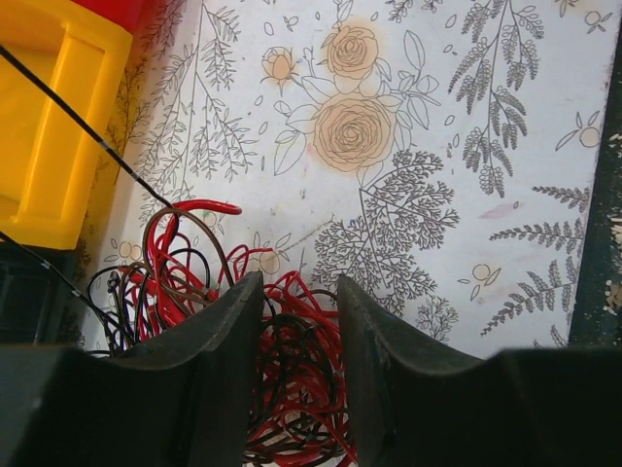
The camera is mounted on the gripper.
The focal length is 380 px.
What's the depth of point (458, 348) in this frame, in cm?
17.2 centimeters
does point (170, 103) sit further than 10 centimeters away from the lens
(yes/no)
yes
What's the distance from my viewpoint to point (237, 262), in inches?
8.0 inches
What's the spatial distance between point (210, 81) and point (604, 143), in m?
0.201 meters
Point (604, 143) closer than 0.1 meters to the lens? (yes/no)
no
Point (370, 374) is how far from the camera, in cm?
8.1 centimeters
